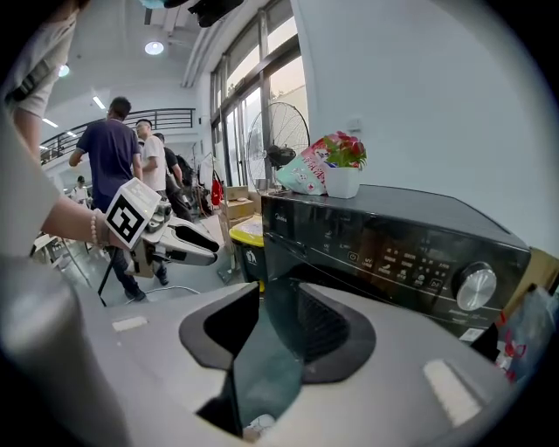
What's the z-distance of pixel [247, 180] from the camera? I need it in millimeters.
2282
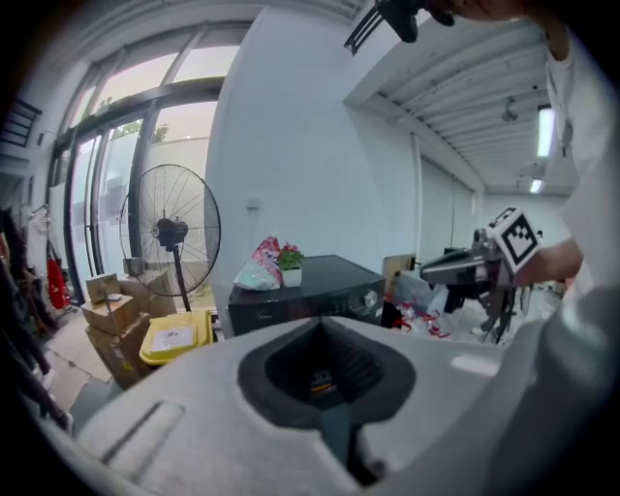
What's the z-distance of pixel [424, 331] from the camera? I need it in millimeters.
768
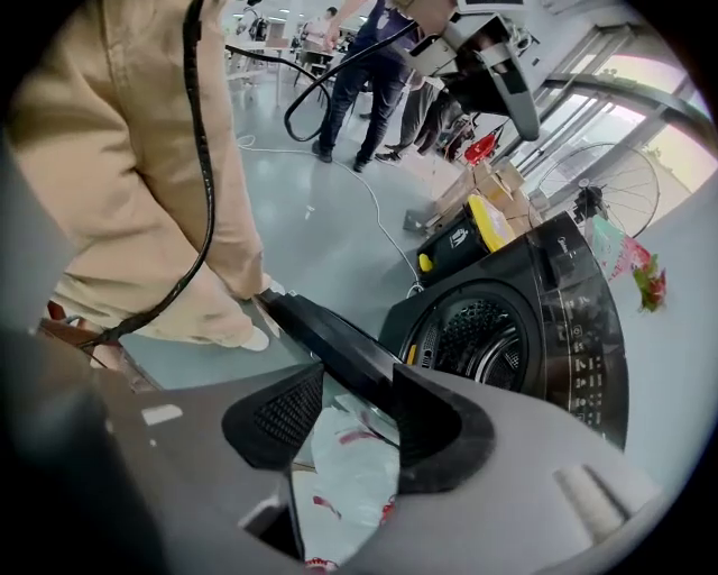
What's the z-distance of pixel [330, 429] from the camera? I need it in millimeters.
511
